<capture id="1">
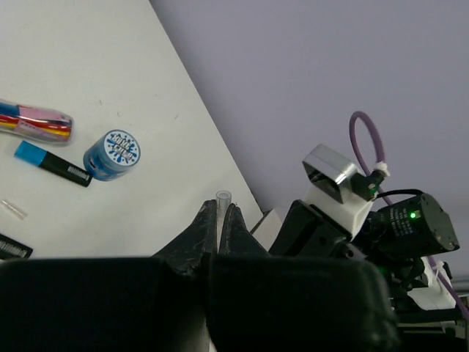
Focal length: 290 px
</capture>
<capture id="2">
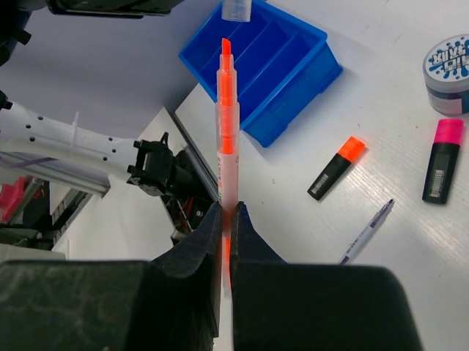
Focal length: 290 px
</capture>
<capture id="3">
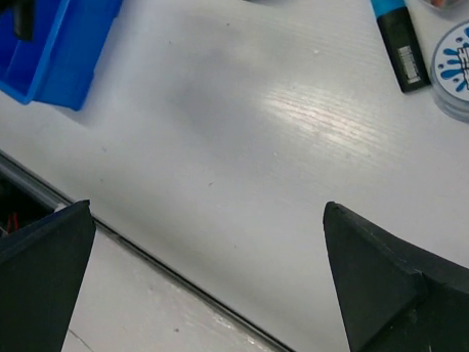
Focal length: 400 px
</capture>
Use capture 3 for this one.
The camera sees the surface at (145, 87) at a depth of 49 cm.
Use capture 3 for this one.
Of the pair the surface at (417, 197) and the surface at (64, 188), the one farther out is the surface at (64, 188).
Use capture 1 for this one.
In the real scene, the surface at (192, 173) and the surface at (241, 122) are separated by 22 cm, point to point.
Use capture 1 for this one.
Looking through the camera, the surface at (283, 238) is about 26 cm away.
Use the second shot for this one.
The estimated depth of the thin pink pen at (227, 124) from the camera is 12 cm.
